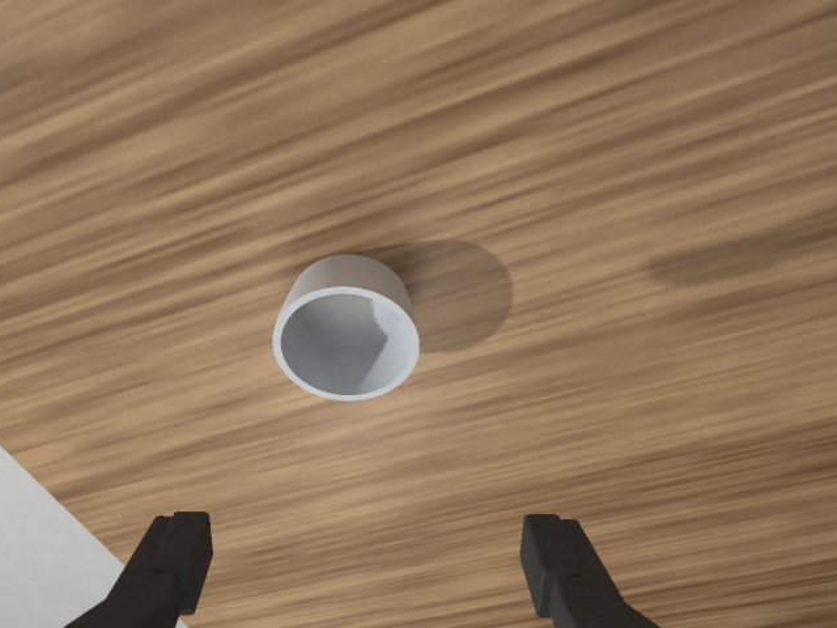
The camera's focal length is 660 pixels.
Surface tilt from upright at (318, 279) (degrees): 6°
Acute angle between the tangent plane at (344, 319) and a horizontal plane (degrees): 0°
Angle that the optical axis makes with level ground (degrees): 53°
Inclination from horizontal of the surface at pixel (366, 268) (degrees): 81°
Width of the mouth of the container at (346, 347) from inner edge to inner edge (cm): 3.8 centimeters
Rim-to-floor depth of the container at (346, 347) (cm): 1.9 centimeters
